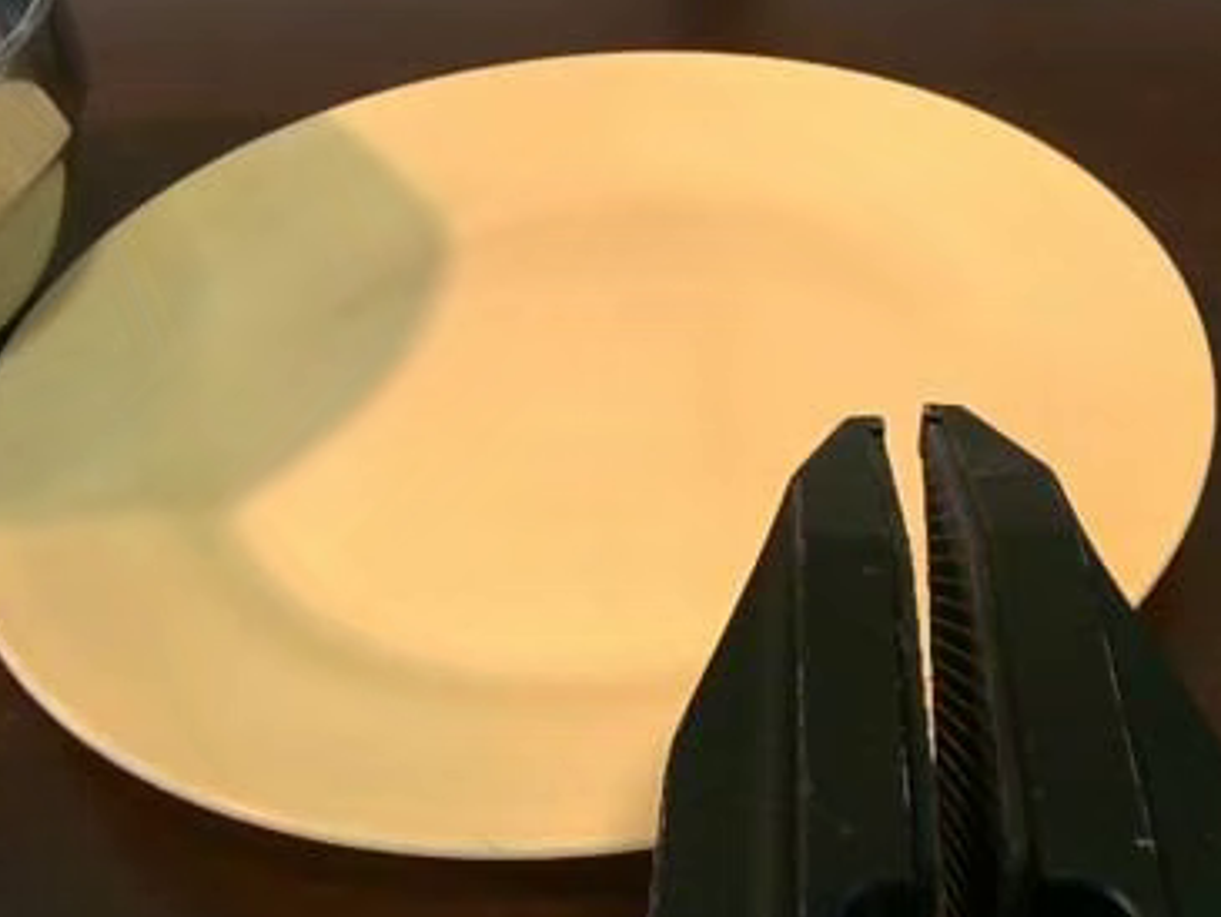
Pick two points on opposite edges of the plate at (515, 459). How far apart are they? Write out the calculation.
Actual span ≈ 20.7 cm
Endpoints: (38, 700), (1084, 173)
Apparent span = √((1084 − 38)² + (700 − 173)²) = 1171 px
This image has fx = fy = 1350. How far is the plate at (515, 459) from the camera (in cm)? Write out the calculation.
Distance from the camera = focal length × actual span ÷ apparent span = 1350 × 20.7 ÷ 1171 = 23.9 cm
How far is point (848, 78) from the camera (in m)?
0.32
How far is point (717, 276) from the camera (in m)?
0.28
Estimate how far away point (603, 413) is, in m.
0.25
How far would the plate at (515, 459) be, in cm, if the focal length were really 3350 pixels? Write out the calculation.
Distance from the camera = focal length × actual span ÷ apparent span = 3350 × 20.7 ÷ 1171 = 59.2 cm
